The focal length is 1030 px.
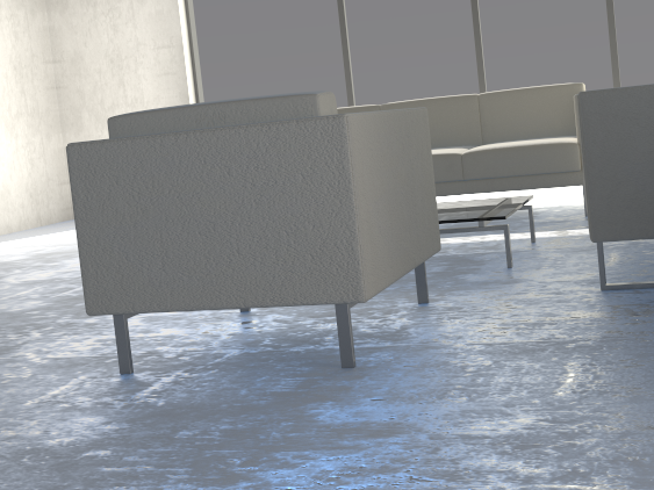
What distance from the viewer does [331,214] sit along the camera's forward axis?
93.6 inches

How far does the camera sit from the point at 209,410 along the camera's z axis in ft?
7.23

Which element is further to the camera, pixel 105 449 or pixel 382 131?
pixel 382 131

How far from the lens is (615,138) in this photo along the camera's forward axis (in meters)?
2.91

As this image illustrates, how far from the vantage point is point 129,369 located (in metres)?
2.63

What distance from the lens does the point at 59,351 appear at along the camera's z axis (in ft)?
9.95

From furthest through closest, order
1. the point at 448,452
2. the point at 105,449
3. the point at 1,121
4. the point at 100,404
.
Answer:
the point at 1,121 → the point at 100,404 → the point at 105,449 → the point at 448,452

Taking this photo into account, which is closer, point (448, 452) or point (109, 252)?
point (448, 452)

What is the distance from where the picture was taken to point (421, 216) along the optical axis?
9.54 feet

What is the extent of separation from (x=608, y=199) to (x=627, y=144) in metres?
0.17

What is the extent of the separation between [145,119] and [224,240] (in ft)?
1.25

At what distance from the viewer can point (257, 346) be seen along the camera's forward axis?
279 cm

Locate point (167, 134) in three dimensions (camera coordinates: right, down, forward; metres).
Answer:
(-0.38, -0.27, 2.49)

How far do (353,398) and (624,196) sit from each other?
1.19 meters

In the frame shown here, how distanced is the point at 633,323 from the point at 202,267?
3.54ft

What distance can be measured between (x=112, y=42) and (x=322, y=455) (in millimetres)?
6969

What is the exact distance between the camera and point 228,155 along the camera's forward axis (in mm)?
2439

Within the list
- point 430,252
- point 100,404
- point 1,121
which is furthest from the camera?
point 1,121

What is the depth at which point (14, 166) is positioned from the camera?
7.94 metres

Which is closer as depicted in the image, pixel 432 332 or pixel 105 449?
pixel 105 449

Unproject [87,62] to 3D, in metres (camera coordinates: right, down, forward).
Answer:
(-1.95, -1.49, 8.37)

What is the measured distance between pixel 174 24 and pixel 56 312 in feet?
15.6

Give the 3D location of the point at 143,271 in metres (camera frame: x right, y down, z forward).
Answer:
(-0.45, 0.06, 2.56)
